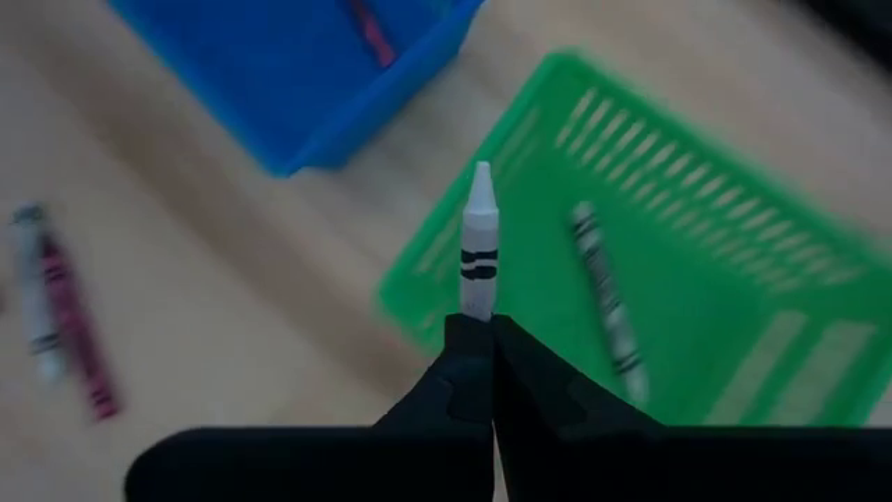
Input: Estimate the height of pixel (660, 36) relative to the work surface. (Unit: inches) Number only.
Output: 0.0
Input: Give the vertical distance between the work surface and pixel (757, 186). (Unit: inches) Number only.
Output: 2.2
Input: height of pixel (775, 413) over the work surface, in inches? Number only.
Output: 1.3
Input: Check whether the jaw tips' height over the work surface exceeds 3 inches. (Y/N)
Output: Y
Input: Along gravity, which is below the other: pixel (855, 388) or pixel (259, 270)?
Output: pixel (259, 270)
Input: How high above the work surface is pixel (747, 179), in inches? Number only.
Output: 2.2
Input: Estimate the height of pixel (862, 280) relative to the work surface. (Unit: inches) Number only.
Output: 1.9
